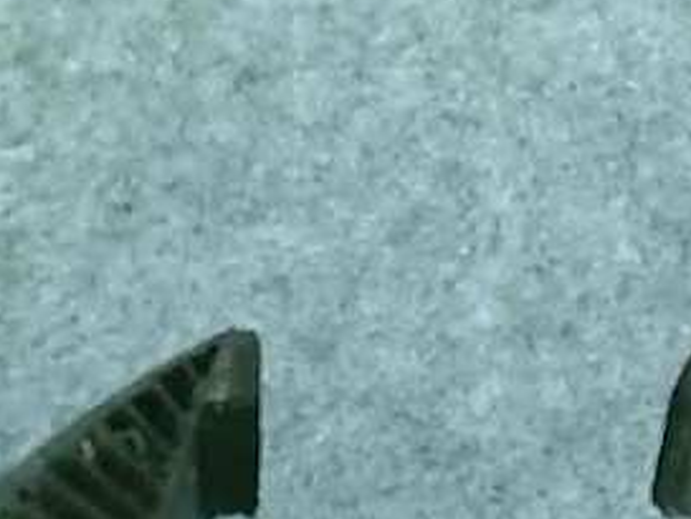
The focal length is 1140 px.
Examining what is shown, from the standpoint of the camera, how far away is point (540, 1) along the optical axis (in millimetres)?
160

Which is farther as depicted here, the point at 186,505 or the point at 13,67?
the point at 13,67

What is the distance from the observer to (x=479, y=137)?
155mm

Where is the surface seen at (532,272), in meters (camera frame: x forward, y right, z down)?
(0.154, 0.025, 0.002)

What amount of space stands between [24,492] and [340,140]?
0.070 meters

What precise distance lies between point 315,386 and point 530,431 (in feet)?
0.094

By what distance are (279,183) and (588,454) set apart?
0.053 metres

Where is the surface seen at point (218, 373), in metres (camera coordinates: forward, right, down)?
(0.115, -0.013, 0.011)

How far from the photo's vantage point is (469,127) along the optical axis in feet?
0.510

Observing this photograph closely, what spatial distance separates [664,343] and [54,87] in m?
0.088

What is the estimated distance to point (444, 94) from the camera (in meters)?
0.156

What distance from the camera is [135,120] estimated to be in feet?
0.484

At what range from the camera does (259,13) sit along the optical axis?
153mm

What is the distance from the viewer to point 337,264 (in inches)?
5.88

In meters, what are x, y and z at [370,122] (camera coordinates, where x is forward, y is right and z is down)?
(0.153, 0.003, -0.018)

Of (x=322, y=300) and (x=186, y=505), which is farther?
(x=322, y=300)

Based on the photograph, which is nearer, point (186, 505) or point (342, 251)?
point (186, 505)

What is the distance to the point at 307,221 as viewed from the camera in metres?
0.150

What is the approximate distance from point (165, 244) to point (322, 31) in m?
0.036

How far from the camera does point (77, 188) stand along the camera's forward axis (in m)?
0.145
